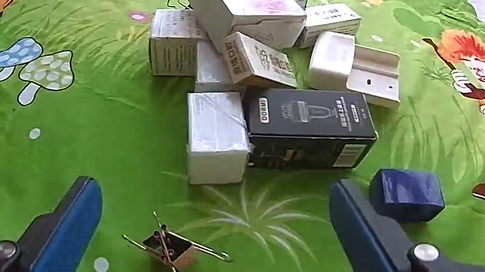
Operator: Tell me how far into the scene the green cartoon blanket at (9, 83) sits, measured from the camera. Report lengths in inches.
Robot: Around 10.3 in.
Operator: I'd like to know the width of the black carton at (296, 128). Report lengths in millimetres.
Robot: It measures about 52 mm.
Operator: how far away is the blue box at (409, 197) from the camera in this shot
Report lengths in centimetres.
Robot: That's 18.7 cm.
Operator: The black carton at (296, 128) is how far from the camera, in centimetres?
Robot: It's 20.3 cm away.
